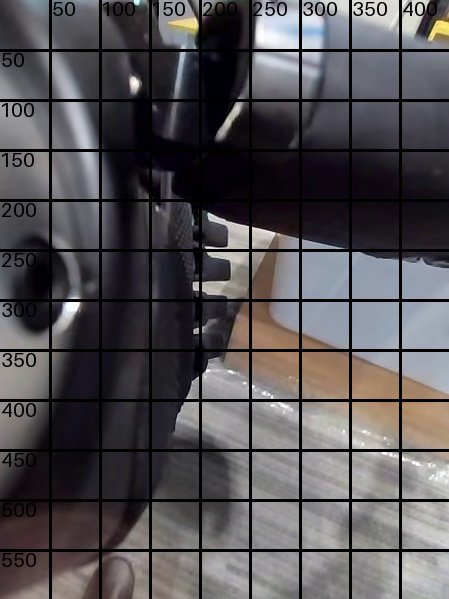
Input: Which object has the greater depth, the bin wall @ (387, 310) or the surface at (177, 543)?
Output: The surface at (177, 543).
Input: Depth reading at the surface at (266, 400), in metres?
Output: Around 0.739 m.
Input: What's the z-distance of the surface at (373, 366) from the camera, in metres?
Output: Around 0.599 m.
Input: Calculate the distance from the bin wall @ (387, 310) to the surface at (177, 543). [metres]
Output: Around 0.528 m.
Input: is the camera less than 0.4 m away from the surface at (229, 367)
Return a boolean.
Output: False
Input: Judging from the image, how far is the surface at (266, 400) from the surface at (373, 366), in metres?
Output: Around 0.264 m.
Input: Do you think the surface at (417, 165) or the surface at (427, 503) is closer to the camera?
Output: The surface at (417, 165).
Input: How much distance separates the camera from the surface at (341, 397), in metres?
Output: Around 0.703 m.
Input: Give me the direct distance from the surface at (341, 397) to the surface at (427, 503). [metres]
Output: Around 0.268 m.
